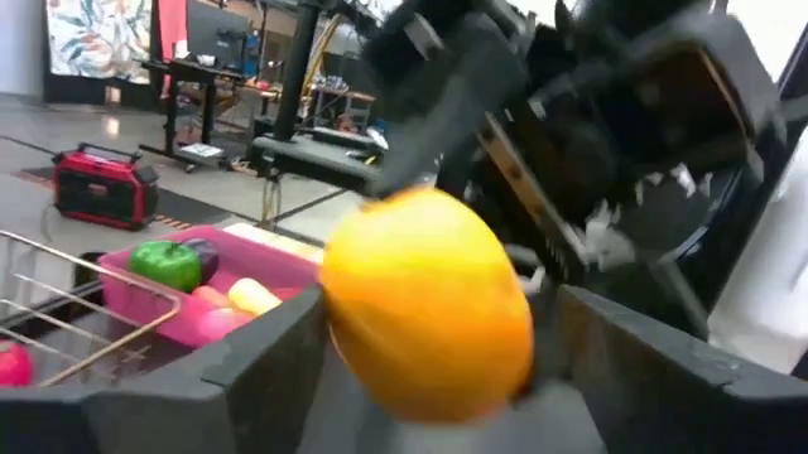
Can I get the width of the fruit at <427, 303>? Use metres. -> 0.051m.
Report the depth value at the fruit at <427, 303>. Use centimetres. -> 9.8cm.
